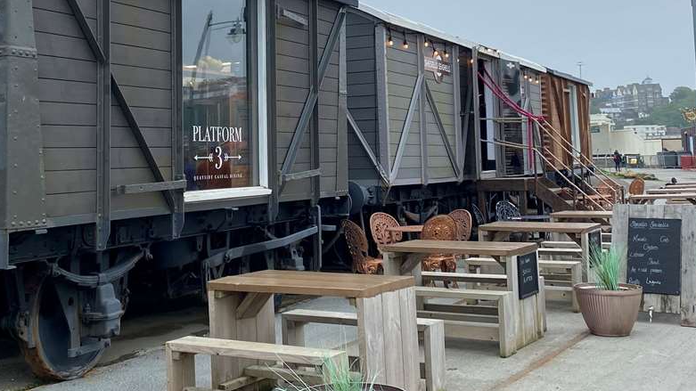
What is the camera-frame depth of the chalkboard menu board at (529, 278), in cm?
684.0
